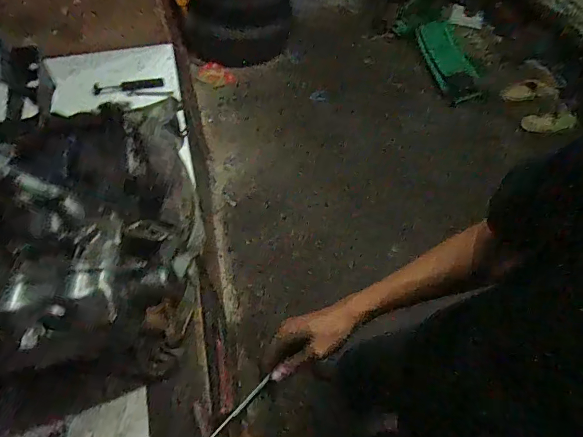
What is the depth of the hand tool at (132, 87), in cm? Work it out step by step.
Edge pixels: (92, 89), (164, 83)
Real size parallel to the image plane ≈ 18.6 cm
Apparent size = √((164 - 92)² + (89 - 83)²) = 72 px
Focal length ≈ 400 px
Depth = focal length × real size / apparent size = 400 × 18.6 / 72 = 103.3 cm
